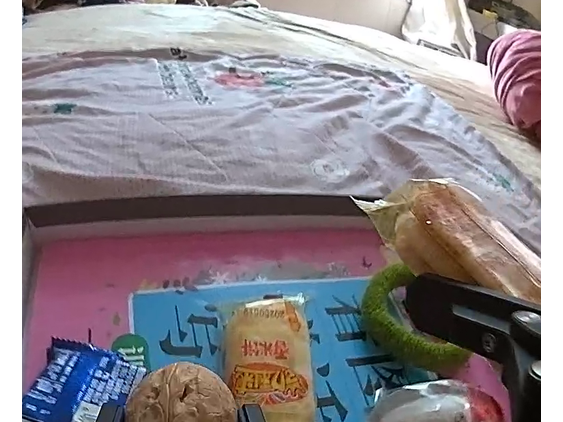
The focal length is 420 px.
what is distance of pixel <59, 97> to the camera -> Approx. 44.0 centimetres.
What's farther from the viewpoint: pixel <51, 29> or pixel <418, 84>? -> Pixel <51, 29>.
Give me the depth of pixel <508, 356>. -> Approx. 9.3 centimetres.
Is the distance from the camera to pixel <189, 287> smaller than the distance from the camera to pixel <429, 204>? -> No.
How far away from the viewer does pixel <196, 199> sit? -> Approx. 27.7 centimetres.
